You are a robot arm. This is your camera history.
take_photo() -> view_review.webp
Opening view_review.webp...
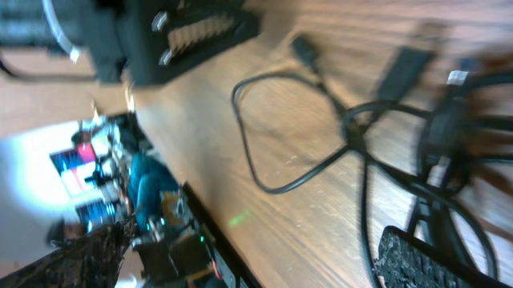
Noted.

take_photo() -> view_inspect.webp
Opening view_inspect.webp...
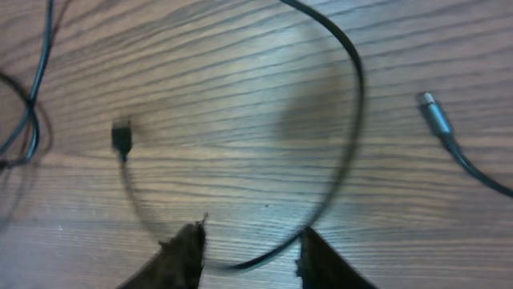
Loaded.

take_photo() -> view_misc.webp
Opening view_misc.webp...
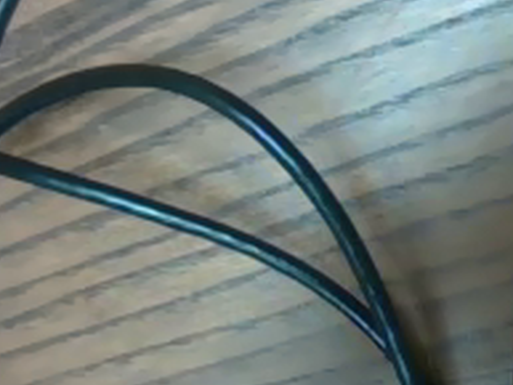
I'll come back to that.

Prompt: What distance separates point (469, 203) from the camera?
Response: About 18.8 cm

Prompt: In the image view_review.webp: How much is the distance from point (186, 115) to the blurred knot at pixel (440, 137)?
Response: About 38.4 cm

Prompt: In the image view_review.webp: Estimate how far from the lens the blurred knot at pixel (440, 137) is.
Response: About 13.0 cm

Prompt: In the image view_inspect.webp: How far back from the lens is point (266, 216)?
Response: About 21.7 cm

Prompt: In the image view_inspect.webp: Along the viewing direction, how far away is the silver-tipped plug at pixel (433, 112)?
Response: About 16.2 cm

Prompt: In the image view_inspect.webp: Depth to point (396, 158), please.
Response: About 18.1 cm

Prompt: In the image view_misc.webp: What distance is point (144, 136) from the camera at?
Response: About 20.9 cm

